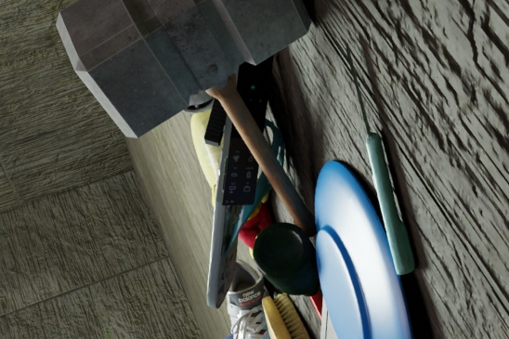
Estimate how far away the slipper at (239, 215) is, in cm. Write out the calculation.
Edge pixels: (268, 119), (211, 307)
Physical size across the line of sight: about 19.9 cm
Apparent size = sqrt((268 - 211)^2 + (307 - 119)^2) = 196 px
Focal length: about 850 px
Depth = focal length * physical size / apparent size = 850 * 19.9 / 196 = 86.3 cm
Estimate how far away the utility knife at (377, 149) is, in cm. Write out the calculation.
Edge pixels: (345, 48), (402, 276)
Physical size across the line of sight: about 16.0 cm
Apparent size = sqrt((402 - 345)^2 + (276 - 48)^2) = 235 px
Depth = focal length * physical size / apparent size = 850 * 16.0 / 235 = 57.9 cm
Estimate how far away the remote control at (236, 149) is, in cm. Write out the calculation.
Edge pixels: (253, 65), (234, 206)
Physical size across the line of sight: about 13.0 cm
Apparent size = sqrt((253 - 234)^2 + (206 - 65)^2) = 142 px
Depth = focal length * physical size / apparent size = 850 * 13.0 / 142 = 77.8 cm
